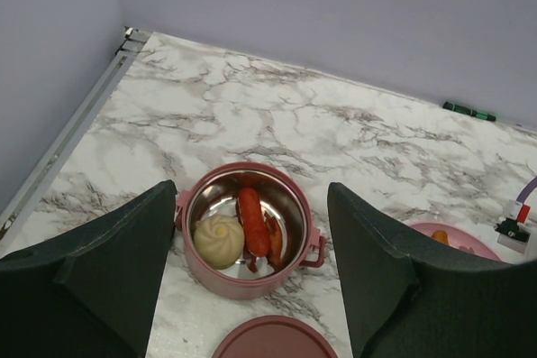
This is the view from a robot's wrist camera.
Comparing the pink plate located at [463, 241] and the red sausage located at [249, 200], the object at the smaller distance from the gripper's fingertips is the red sausage.
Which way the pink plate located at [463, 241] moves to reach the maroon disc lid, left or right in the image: left.
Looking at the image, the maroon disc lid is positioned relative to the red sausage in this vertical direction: down.
